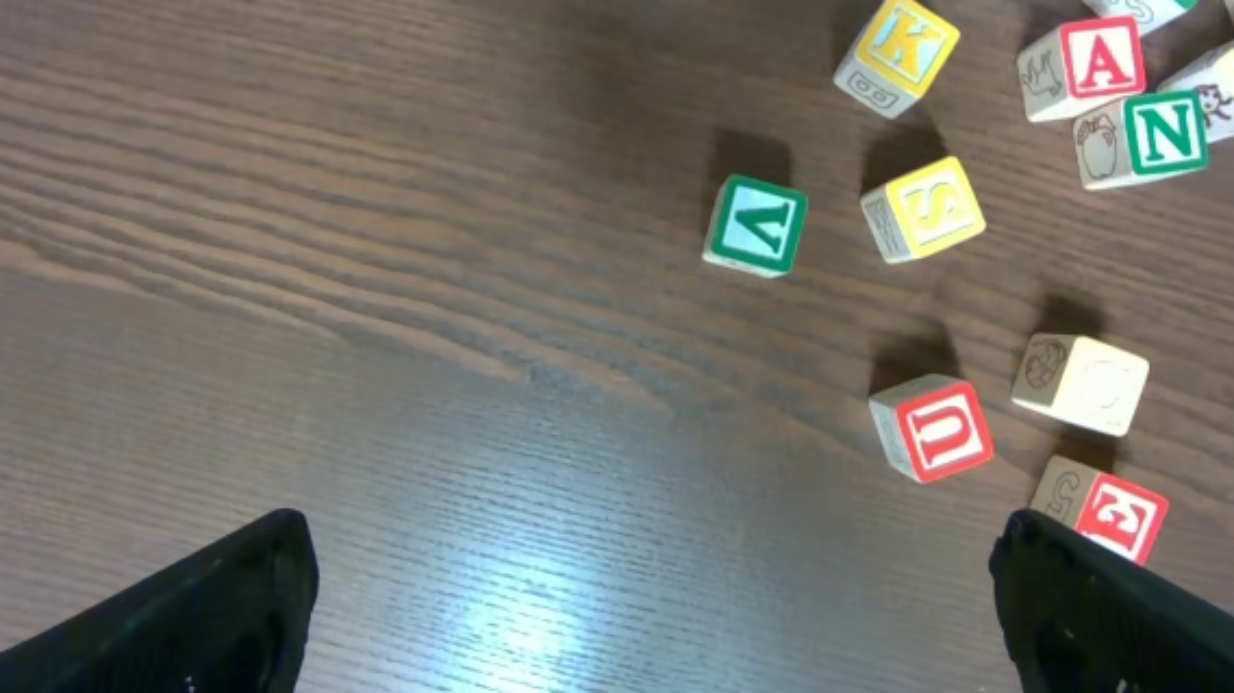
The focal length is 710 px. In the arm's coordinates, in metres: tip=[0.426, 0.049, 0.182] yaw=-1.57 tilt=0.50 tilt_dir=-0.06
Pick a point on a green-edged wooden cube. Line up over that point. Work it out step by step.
Green-edged wooden cube: at (761, 207)
Where the gripper would land: (628, 409)
Offset right in the picture: about 0.047 m
Offset up in the picture: about 0.077 m
Picture right, in the arm's axes = (cos(yaw), sin(yaw)) = (cos(-1.57), sin(-1.57)) = (0.001, -1.000)
Picture up, in the arm's axes = (-sin(yaw), cos(yaw)) = (1.000, 0.001)
Move = offset right * picture right + offset up * picture up = 0.047 * (0.001, -1.000) + 0.077 * (1.000, 0.001) = (0.077, -0.047) m
New position = tip + move = (0.426, 0.049) + (0.077, -0.047) = (0.503, 0.002) m
Distance to move = sqrt(0.077^2 + (-0.047)^2) = 0.090 m
Lined up before the move (within 0.02 m)? 0.090 >= 0.02, so no
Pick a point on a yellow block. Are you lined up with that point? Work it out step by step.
Yellow block: at (907, 44)
Where the gripper would land: (628, 409)
Offset right in the picture: about 0.101 m
Offset up in the picture: about 0.139 m
Picture right, in the arm's axes = (cos(yaw), sin(yaw)) = (cos(-1.57), sin(-1.57)) = (0.001, -1.000)
Picture up, in the arm's axes = (-sin(yaw), cos(yaw)) = (1.000, 0.001)
Move = offset right * picture right + offset up * picture up = 0.101 * (0.001, -1.000) + 0.139 * (1.000, 0.001) = (0.139, -0.101) m
New position = tip + move = (0.426, 0.049) + (0.139, -0.101) = (0.565, -0.052) m
Distance to move = sqrt(0.139^2 + (-0.101)^2) = 0.172 m
Lined up (within 0.02 m)? 0.172 >= 0.02, so no
